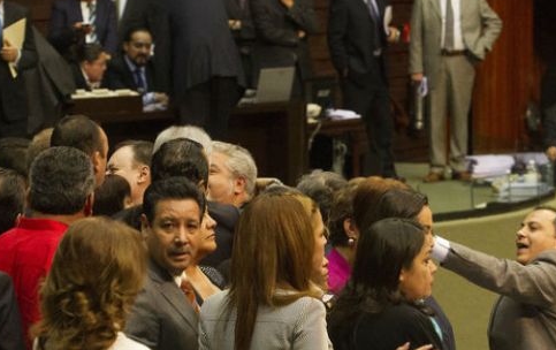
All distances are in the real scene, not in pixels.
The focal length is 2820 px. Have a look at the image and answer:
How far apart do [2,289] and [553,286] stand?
310 centimetres

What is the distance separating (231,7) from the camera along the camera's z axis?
18590mm

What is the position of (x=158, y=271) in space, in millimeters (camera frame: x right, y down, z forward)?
(-291, 234, 6852)

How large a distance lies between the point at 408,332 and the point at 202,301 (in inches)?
32.2

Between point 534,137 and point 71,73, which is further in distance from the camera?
point 534,137

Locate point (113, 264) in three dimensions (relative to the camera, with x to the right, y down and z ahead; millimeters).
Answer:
(-327, 177, 5587)

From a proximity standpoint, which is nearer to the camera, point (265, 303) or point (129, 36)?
point (265, 303)

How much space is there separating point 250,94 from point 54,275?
1214 cm

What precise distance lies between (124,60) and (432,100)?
3.71m

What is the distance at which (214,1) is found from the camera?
16604mm

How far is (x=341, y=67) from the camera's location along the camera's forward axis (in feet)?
64.9

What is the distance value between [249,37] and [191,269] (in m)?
11.2

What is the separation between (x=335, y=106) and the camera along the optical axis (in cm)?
2168

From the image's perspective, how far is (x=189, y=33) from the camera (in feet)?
53.4

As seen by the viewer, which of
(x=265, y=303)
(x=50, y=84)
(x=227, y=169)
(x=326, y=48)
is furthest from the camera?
(x=326, y=48)

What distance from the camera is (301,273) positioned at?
6.29m

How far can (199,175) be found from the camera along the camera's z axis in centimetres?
817

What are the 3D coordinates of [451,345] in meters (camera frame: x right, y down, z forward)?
(0.45, 0.45, 7.33)

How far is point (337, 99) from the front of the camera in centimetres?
2287

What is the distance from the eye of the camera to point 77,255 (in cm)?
560

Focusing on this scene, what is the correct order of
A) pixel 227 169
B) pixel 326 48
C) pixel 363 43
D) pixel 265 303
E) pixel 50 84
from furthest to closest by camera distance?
pixel 326 48 → pixel 363 43 → pixel 50 84 → pixel 227 169 → pixel 265 303

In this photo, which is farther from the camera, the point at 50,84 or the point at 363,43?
the point at 363,43

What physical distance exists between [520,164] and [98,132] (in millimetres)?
9075
